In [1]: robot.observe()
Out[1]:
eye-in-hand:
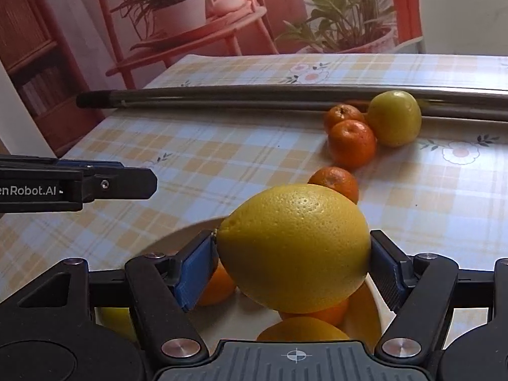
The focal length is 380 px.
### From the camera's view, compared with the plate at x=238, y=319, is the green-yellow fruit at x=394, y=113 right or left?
right

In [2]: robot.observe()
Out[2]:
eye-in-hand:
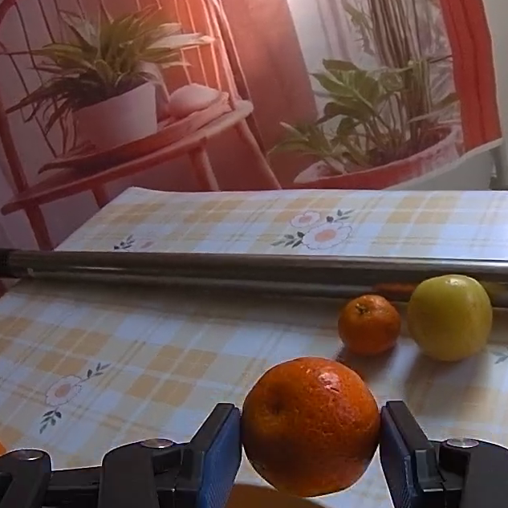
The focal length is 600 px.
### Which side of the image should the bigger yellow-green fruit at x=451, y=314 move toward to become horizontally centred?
left

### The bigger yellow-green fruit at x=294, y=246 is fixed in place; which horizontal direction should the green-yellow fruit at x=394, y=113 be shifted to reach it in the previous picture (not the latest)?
left

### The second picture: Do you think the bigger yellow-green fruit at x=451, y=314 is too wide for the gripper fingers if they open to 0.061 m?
no

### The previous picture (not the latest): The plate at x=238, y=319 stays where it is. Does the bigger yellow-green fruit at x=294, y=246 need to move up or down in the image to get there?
down

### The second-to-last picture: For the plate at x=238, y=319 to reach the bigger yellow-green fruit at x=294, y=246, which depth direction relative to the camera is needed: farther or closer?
closer

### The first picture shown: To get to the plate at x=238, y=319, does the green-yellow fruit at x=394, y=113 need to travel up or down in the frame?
down

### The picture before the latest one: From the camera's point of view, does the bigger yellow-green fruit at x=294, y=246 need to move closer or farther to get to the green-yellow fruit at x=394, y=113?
farther

